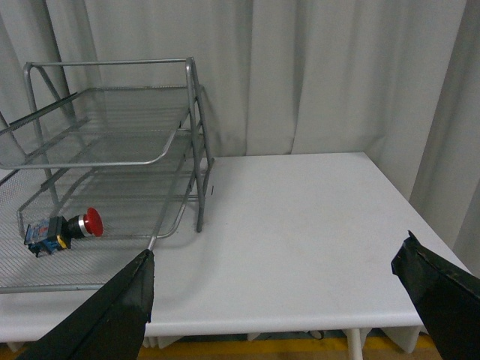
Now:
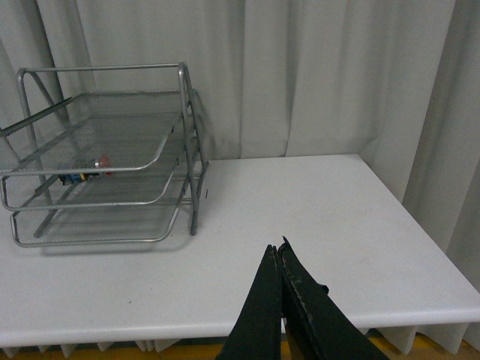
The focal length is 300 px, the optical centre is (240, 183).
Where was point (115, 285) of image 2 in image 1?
hidden
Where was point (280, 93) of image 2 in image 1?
[287, 90]
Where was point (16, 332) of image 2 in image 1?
[22, 326]
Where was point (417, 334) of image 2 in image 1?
[420, 333]
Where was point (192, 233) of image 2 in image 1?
[198, 230]
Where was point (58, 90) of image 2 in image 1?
[64, 85]
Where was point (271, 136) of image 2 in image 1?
[278, 133]
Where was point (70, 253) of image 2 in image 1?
[75, 248]
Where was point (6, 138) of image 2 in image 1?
[12, 132]
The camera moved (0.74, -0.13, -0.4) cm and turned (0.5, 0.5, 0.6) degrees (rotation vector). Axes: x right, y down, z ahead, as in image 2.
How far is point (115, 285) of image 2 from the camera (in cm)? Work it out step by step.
Match in image 1: hidden, so can't triangulate
Depth by eye: about 42.8 cm
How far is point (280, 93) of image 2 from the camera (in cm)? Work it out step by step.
Match in image 1: (287, 90)
Lens distortion: small
Corrected for the turn = (287, 90) rotated by (-0.5, -0.5, -0.6) degrees = (283, 93)
Parallax in x = 283 - 280 = 3 px, too small to triangulate
Depth by eye: about 66.2 cm
